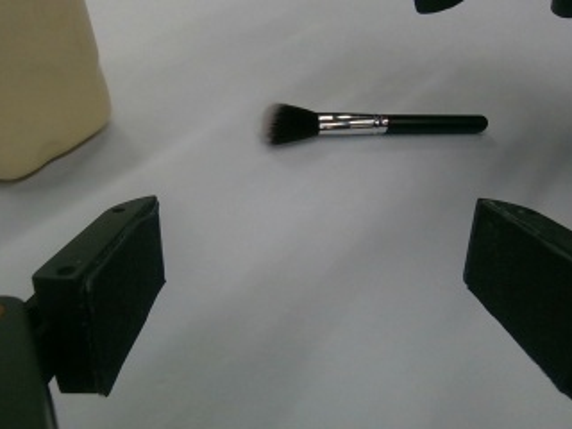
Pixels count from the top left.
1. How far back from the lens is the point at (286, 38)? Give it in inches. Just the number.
12
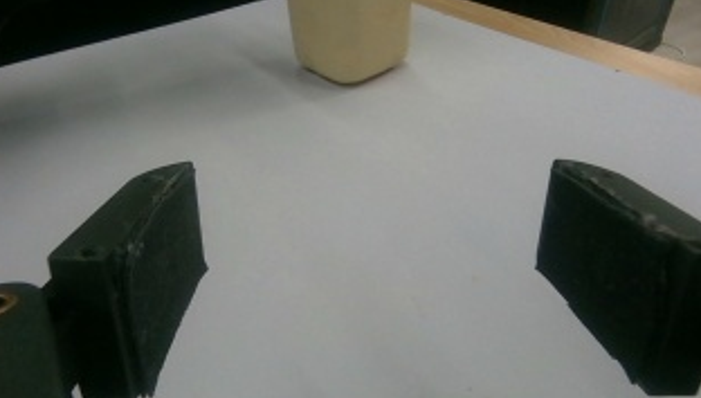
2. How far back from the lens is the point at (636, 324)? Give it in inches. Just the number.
3
